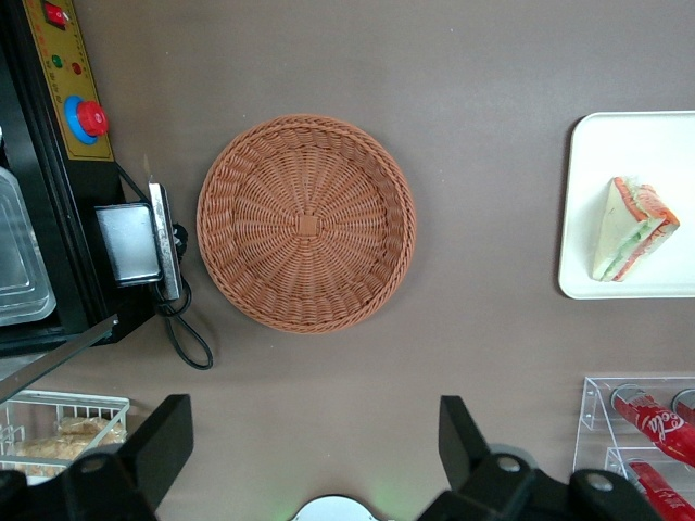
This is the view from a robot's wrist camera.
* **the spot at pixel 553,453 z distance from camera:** 70 centimeters
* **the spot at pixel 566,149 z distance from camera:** 59 centimeters
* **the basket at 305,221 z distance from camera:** 59 centimeters
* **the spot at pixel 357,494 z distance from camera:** 72 centimeters
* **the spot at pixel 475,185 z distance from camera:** 60 centimeters
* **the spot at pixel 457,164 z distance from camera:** 59 centimeters
